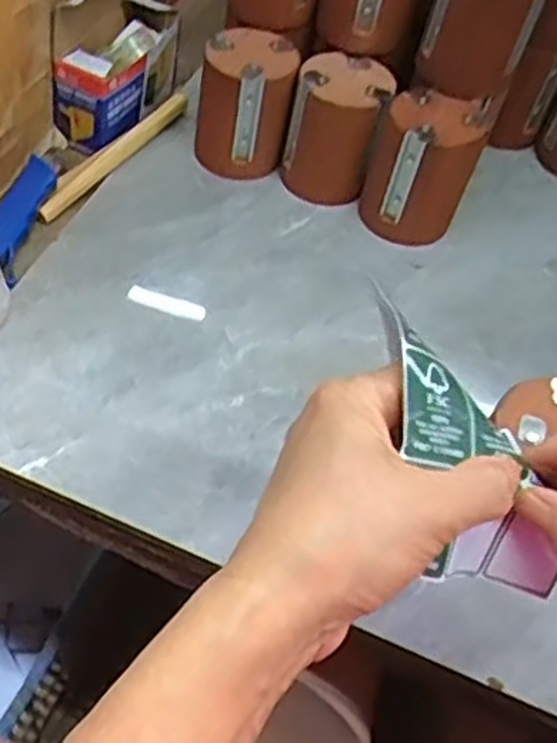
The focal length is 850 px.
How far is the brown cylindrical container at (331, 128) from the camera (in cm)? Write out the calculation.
Endpoints: (354, 57), (320, 205)
Real size ≈ 12.8 cm
Apparent size = √((354 − 320)² + (205 − 57)²) = 152 px
Depth = focal length × real size / apparent size = 850 × 12.8 / 152 = 71.6 cm
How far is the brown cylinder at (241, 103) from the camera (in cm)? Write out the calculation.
Endpoints: (259, 29), (225, 177)
Real size ≈ 13.0 cm
Apparent size = √((259 − 225)² + (177 − 29)²) = 152 px
Depth = focal length × real size / apparent size = 850 × 13.0 / 152 = 72.7 cm
